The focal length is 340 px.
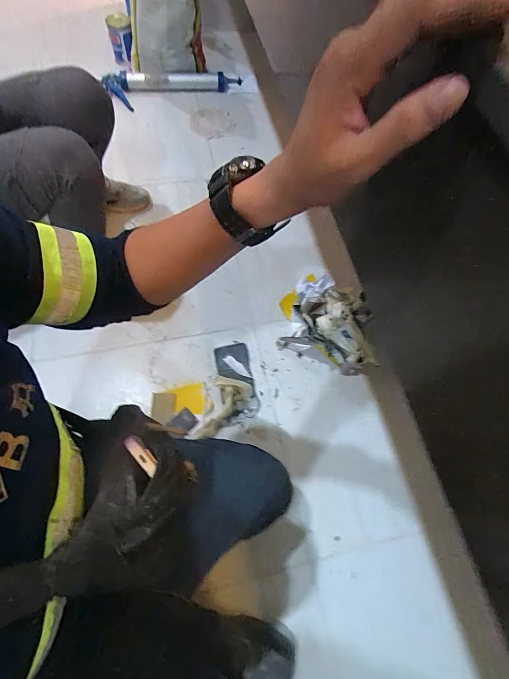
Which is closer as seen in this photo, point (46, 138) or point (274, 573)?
point (46, 138)

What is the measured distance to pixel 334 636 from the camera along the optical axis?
2.327 ft

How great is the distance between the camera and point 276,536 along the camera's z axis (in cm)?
78.5

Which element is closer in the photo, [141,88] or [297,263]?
[297,263]

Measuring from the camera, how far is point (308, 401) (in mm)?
917

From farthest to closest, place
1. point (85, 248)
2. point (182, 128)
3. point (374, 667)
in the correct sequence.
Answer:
point (182, 128) > point (374, 667) > point (85, 248)

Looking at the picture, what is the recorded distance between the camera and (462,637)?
2.347 ft

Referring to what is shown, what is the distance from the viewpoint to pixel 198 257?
1.125 ft

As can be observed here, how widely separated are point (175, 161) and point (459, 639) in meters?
1.698

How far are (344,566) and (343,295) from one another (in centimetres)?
66.3

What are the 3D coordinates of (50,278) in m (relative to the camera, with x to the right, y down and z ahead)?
(-0.178, -0.053, 0.296)

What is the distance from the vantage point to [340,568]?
30.01 inches

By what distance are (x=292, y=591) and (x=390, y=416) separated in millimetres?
468

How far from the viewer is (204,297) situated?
3.377ft

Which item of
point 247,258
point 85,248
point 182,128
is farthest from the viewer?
point 182,128

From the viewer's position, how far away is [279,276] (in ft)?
3.484

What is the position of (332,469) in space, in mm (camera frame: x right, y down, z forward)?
(193, 321, 841)

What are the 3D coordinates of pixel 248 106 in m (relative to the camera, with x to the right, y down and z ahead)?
(-0.025, -0.949, 1.388)

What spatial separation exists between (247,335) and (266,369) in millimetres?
114

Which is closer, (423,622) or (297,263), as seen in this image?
(423,622)

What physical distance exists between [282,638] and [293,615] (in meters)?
0.045

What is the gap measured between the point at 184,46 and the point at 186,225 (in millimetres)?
1374

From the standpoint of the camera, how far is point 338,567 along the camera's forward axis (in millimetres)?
762
